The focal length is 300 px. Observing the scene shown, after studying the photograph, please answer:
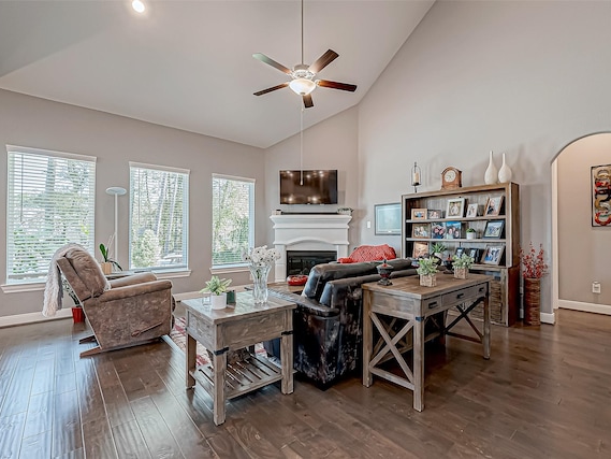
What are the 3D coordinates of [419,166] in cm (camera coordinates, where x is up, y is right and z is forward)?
(111, 199, 529)

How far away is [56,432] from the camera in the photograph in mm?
1864

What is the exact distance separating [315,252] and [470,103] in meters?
3.70

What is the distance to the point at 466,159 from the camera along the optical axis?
4.71 m

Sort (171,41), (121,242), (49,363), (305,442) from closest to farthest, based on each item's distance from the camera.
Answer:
(305,442) < (49,363) < (171,41) < (121,242)

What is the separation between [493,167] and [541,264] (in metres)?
1.45

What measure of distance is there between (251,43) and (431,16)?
320cm

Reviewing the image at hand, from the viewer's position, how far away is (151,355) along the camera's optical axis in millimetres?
3055

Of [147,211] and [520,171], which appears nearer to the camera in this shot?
[520,171]

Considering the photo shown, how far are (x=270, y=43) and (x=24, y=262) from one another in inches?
176

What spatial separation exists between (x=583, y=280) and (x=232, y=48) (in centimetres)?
618

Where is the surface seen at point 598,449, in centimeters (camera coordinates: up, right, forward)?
(-125, 166, 172)

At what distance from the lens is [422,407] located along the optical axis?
82.2 inches

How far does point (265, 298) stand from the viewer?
238 centimetres

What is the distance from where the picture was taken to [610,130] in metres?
3.53

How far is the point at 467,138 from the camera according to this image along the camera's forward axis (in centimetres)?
470

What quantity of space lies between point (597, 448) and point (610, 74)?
402 centimetres

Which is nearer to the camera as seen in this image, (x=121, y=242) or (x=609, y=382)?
(x=609, y=382)

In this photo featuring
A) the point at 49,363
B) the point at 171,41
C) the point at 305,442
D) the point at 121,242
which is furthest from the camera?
the point at 121,242

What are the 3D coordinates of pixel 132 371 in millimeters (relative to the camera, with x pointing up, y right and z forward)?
(-1279, -1561, 2698)

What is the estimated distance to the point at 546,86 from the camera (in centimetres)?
399

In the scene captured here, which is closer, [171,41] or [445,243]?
[171,41]

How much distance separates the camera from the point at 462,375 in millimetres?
2581
